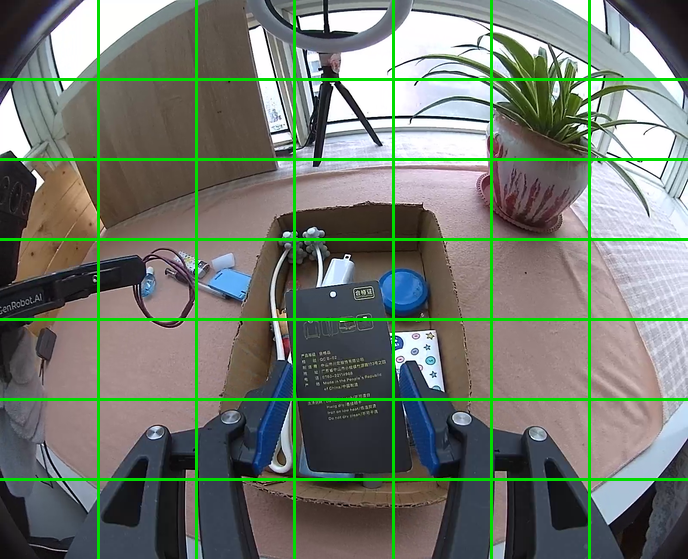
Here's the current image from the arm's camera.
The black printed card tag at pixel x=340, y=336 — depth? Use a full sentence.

The distance from the camera to the black printed card tag at pixel x=340, y=336 is 12.8 cm.

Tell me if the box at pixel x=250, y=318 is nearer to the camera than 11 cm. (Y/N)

N

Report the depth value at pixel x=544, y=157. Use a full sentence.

The scene depth at pixel x=544, y=157 is 20.2 cm.

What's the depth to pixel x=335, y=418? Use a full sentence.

The camera is separated from pixel x=335, y=418 by 11.5 cm.

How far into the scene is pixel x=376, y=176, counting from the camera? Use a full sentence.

The picture puts pixel x=376, y=176 at a depth of 40.3 cm.

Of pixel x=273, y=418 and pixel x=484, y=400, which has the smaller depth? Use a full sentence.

Looking at pixel x=273, y=418 and pixel x=484, y=400, what sits nearer the lens is pixel x=273, y=418.

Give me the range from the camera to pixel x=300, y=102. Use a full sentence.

In camera coordinates, pixel x=300, y=102 has a depth of 44.0 cm.

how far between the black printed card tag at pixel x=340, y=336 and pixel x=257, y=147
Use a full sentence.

The real-world distance between the black printed card tag at pixel x=340, y=336 and pixel x=257, y=147 is approximately 46.0 cm.

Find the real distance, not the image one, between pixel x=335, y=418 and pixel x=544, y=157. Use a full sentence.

Pixel x=335, y=418 and pixel x=544, y=157 are 32.4 cm apart.

